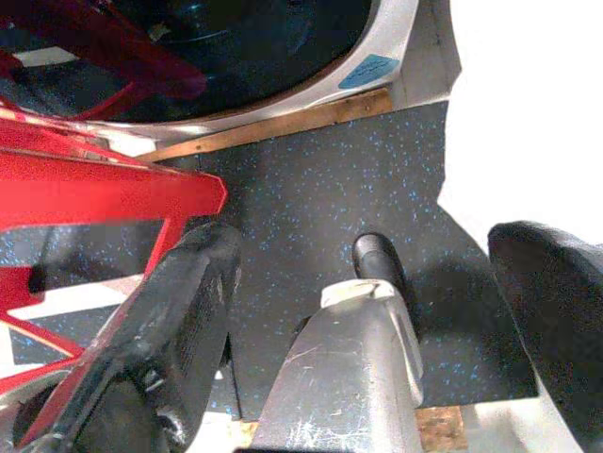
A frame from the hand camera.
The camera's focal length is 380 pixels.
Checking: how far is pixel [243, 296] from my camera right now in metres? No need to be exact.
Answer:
~0.65 meters
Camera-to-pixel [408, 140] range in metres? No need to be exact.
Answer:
~0.59 meters
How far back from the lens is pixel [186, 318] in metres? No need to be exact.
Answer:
~0.06 meters
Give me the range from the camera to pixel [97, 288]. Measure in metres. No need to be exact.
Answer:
~0.71 meters
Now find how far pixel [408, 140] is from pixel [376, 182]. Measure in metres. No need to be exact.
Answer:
~0.08 meters
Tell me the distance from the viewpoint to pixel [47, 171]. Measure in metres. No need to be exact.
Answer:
~0.35 meters
